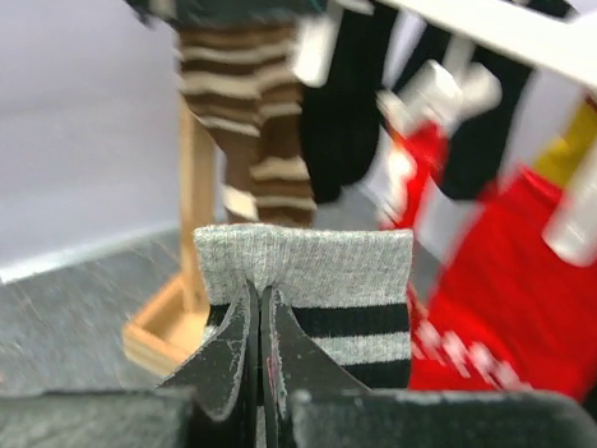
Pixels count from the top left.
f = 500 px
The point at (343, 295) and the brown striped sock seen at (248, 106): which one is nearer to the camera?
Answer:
The point at (343, 295).
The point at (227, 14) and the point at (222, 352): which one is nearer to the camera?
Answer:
The point at (222, 352).
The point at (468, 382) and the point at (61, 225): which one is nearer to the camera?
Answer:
The point at (468, 382).
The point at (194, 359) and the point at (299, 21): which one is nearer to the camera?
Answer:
The point at (194, 359).
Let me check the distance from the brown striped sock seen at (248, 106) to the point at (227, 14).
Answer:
Approx. 219 mm.
